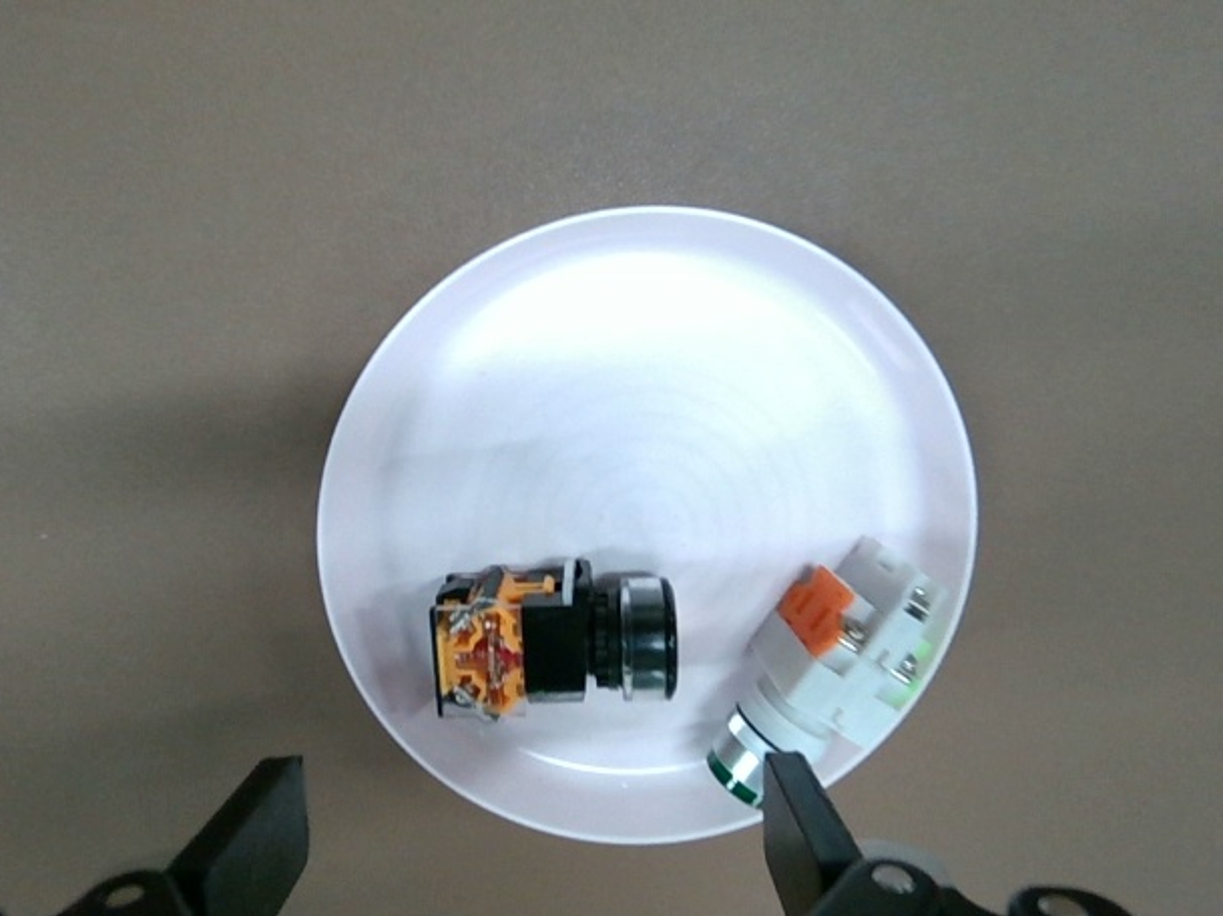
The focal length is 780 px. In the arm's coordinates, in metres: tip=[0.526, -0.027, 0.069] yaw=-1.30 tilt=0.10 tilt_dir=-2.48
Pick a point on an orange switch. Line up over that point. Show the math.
Orange switch: pixel (551, 639)
Spot straight below the gripper: (536, 670)
Error right in the image ≈ 0.003 m
Error up in the image ≈ 0.008 m
Image right, in the arm's axes = (cos(yaw), sin(yaw)) = (cos(-1.30), sin(-1.30)) = (0.267, -0.964)
Image up, in the arm's axes = (-sin(yaw), cos(yaw)) = (0.964, 0.267)
Move = error right * image right + error up * image up = 0.003 * (0.267, -0.964) + 0.008 * (0.964, 0.267) = (0.009, -0.001) m
Goal = tip + move = (0.526, -0.027) + (0.009, -0.001) = (0.535, -0.028) m
Length of the move = sqrt(0.009^2 + (-0.001)^2) = 0.009 m
Lined up already (within 0.02 m)? 0.009 < 0.02, so yes
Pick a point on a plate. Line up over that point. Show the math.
Plate: pixel (639, 402)
Spot straight below the gripper: (536, 670)
Error right in the image ≈ 0.031 m
Error up in the image ≈ 0.069 m
Image right, in the arm's axes = (cos(yaw), sin(yaw)) = (cos(-1.30), sin(-1.30)) = (0.267, -0.964)
Image up, in the arm's axes = (-sin(yaw), cos(yaw)) = (0.964, 0.267)
Move = error right * image right + error up * image up = 0.031 * (0.267, -0.964) + 0.069 * (0.964, 0.267) = (0.075, -0.011) m
Goal = tip + move = (0.526, -0.027) + (0.075, -0.011) = (0.601, -0.038) m
Length of the move = sqrt(0.075^2 + (-0.011)^2) = 0.076 m
Lined up already (within 0.02 m)? 0.076 >= 0.02, so no
